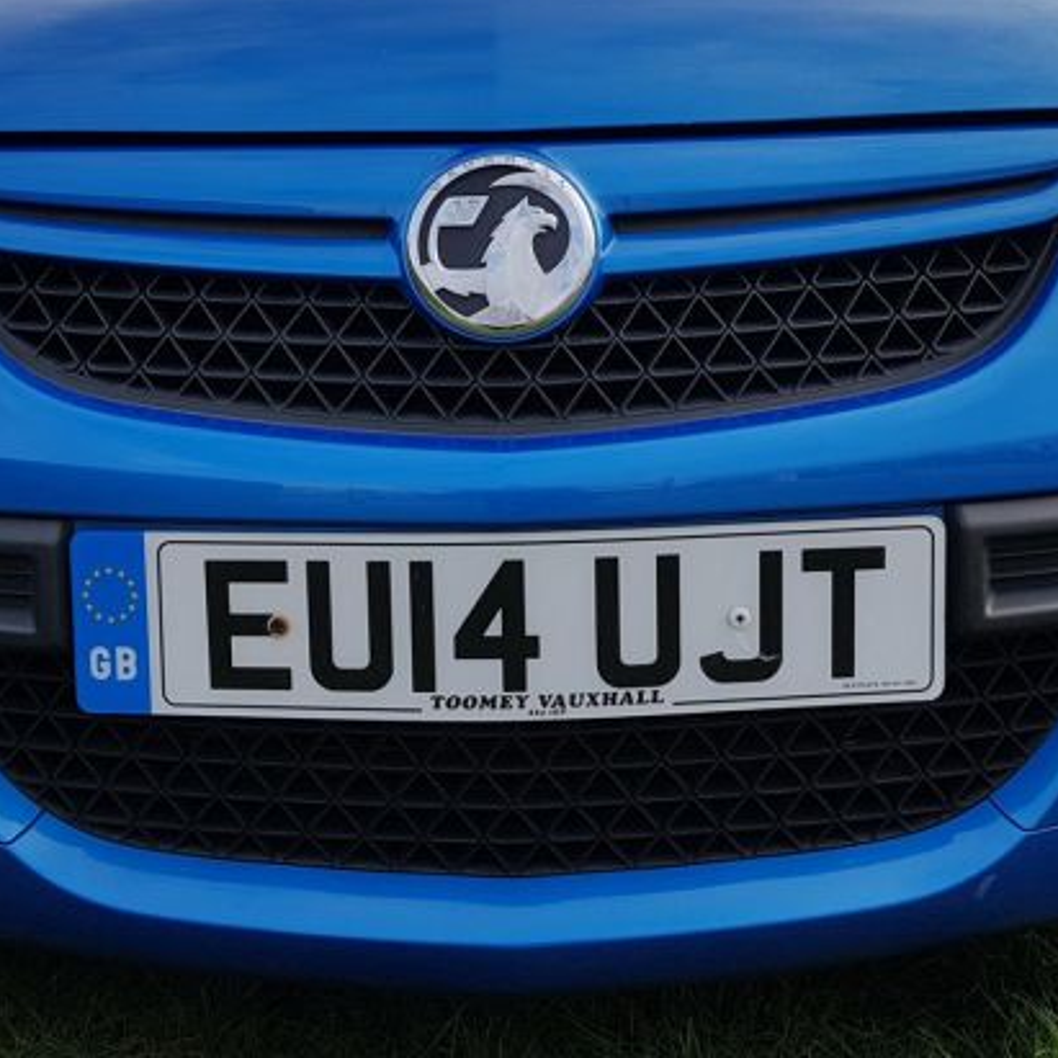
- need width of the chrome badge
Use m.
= 0.13
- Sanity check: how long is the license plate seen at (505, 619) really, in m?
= 0.56
